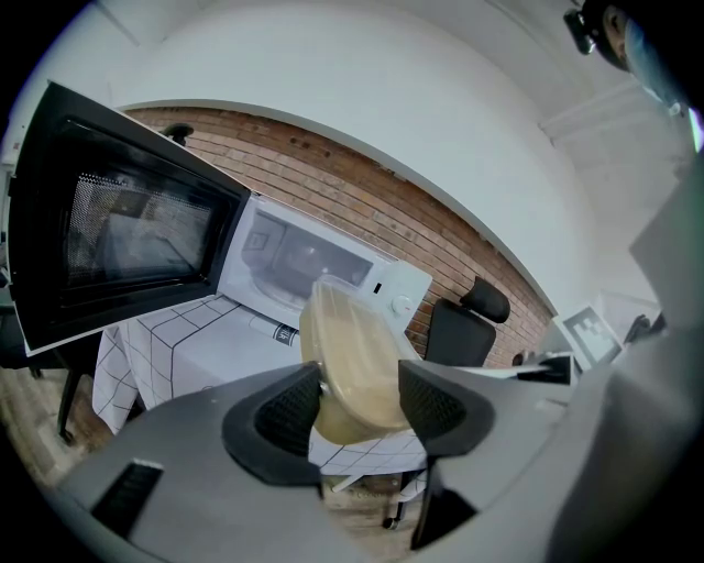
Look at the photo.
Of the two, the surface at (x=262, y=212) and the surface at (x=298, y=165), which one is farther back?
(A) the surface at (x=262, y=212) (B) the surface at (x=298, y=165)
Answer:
B
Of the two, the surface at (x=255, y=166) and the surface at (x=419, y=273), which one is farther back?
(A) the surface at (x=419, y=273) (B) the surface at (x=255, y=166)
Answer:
B
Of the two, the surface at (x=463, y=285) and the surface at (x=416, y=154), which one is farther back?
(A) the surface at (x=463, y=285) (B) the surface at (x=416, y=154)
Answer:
A
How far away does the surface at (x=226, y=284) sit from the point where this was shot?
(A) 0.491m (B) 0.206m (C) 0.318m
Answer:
C
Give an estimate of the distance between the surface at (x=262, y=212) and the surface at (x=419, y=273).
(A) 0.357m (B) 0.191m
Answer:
A
